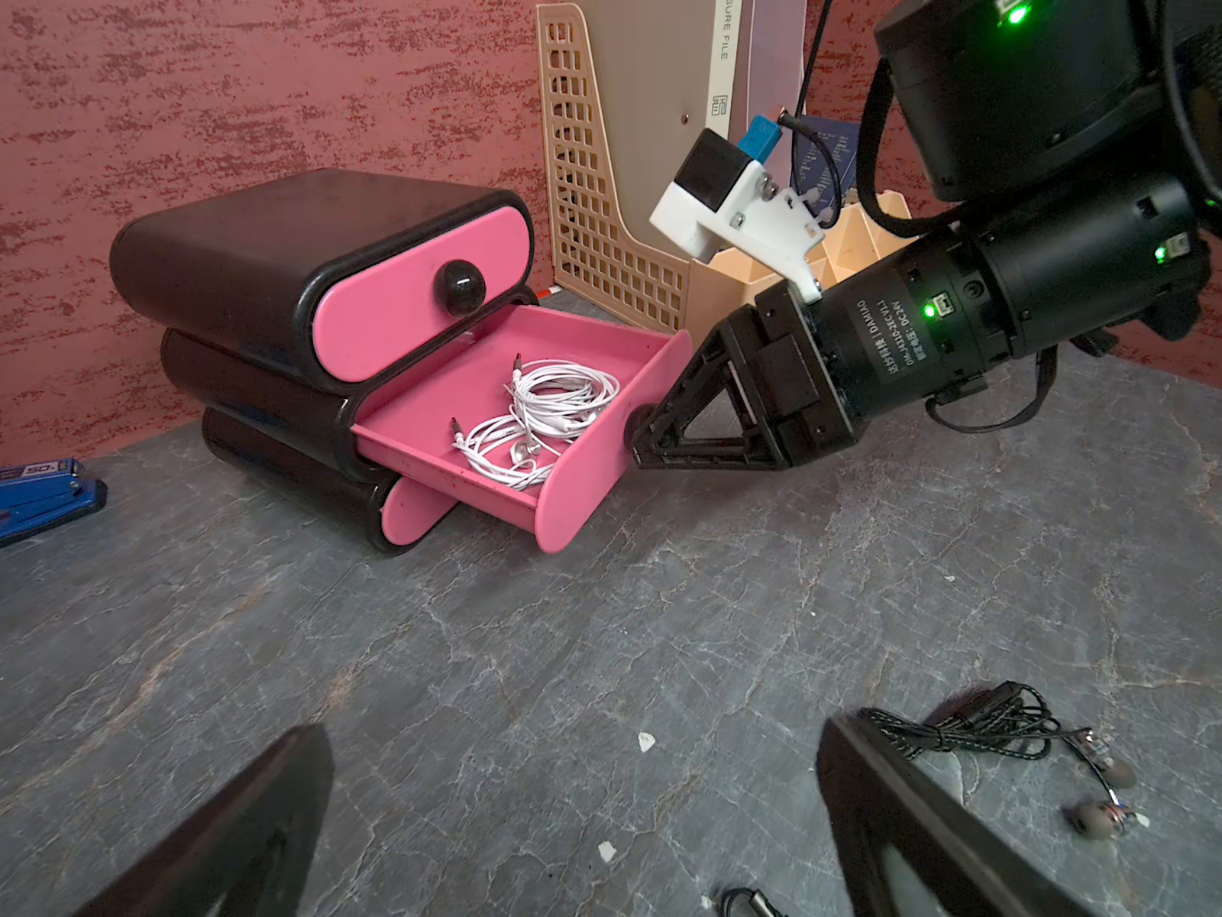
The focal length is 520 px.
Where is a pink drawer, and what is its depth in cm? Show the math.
Pixel: (379, 310)
Endpoints: (399, 253), (446, 328)
Size in pixels = sqrt((446 - 399)^2 + (328 - 253)^2) = 89 px
Real size ≈ 4.8 cm
Distance from the camera = focal length * real size / size in pixels = 520 * 4.8 / 89 = 28.0 cm
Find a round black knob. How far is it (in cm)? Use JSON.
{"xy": [461, 281], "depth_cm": 30.2}
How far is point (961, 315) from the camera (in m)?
0.185
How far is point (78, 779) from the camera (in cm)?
25.8
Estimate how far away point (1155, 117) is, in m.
0.149
